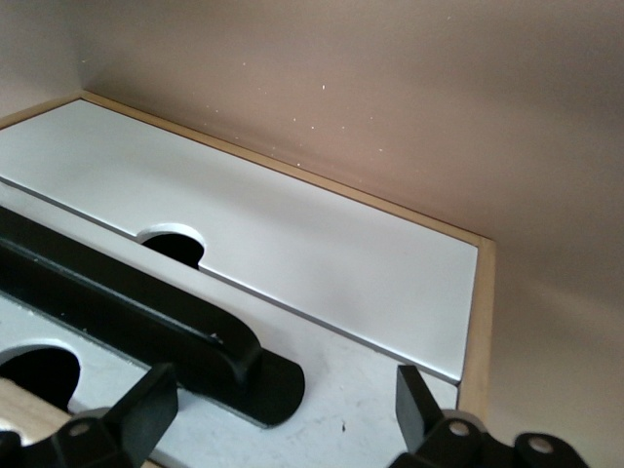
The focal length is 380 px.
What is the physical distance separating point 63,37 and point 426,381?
337 mm

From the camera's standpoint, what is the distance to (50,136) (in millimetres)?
252

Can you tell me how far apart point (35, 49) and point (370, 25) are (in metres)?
0.274

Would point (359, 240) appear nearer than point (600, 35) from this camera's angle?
No

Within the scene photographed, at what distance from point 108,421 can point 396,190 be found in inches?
7.79

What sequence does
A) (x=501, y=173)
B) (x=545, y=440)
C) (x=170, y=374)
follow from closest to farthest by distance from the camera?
(x=545, y=440)
(x=170, y=374)
(x=501, y=173)

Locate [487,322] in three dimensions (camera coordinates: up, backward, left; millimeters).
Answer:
(-45, -194, -89)

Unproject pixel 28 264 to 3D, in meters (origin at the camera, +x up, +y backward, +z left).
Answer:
(-0.013, -0.160, 0.123)

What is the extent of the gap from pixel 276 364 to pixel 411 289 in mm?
86

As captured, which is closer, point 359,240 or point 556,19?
point 556,19

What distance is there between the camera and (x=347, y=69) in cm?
21.3

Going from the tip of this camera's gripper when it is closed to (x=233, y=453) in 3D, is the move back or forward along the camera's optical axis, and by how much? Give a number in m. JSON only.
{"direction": "back", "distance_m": 0.028}

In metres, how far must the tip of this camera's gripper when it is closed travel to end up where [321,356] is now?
0.016

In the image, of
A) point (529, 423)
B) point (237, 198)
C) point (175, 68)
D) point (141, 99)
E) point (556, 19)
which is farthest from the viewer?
point (529, 423)

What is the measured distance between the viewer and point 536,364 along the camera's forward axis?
11.41 inches

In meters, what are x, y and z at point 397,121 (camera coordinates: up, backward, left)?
(0.067, -0.220, -0.048)

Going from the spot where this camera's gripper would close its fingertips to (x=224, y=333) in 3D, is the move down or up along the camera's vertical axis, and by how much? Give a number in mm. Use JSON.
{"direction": "up", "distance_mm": 23}

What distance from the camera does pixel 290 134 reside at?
254 millimetres

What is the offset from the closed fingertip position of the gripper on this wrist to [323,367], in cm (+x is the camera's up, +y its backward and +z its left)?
(0.2, -0.1, -1.5)

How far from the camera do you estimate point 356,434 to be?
146mm

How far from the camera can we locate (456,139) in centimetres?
21.3

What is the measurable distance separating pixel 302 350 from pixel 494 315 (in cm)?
17.6

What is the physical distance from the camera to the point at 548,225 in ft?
0.727

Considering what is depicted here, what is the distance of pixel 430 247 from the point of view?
22.9cm

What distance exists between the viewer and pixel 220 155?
0.875 feet

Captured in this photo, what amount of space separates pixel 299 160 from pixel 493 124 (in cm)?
12.3

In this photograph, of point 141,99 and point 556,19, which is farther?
point 141,99
